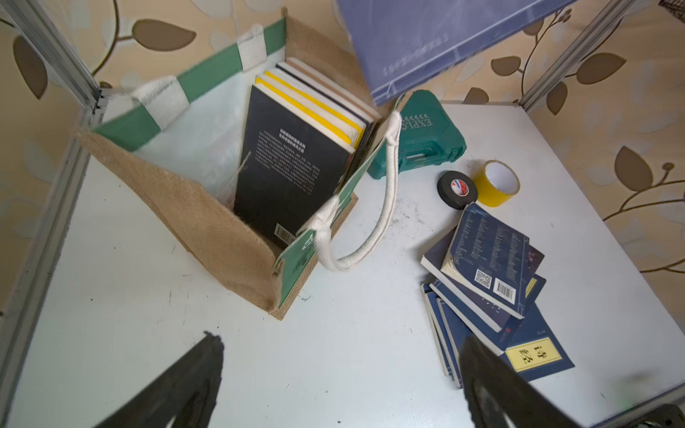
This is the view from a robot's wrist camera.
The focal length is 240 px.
How do I get my jaws over to the top navy book at column 412, row 37? Need all three directions. No need to be exact. Reply in plain English.
Head 54mm right, 117mm up and 154mm forward.

For the TCP to reach the dark book at column 296, row 158, what translation is needed in the TCP frame? No need to be exact. Reply in plain English.
57mm left, 10mm up and 239mm forward, relative to the hand.

gripper pushed 100mm where it points... still short of the QR code at column 483, row 278? (yes/no)
Yes.

Operator check: the QR code at column 483, row 278 left or right of TCP? Reply in plain English.
I'm going with right.

